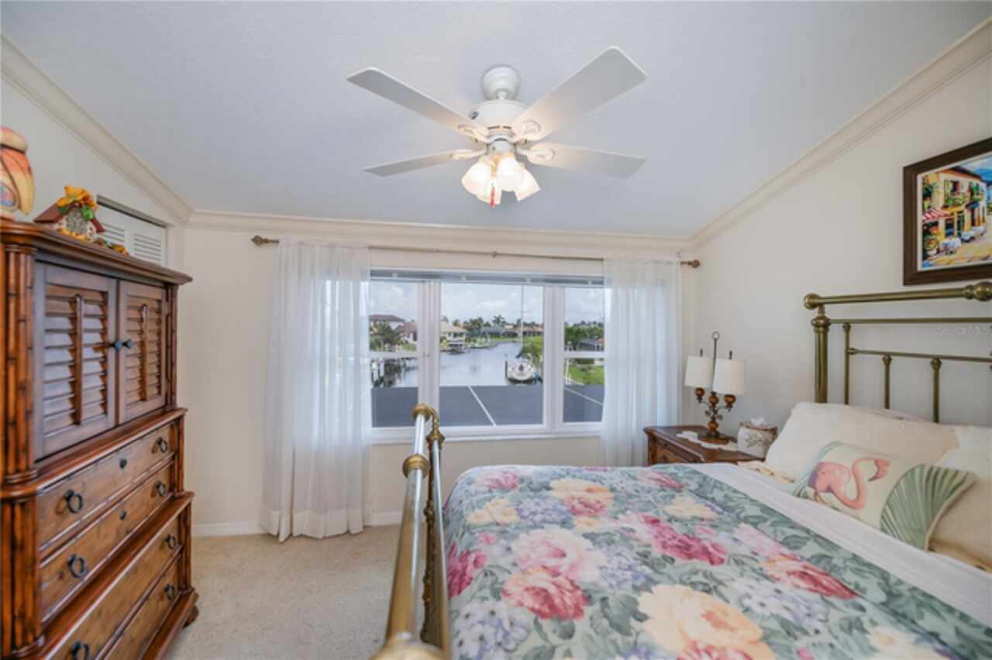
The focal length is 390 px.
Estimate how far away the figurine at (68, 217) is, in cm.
124.8
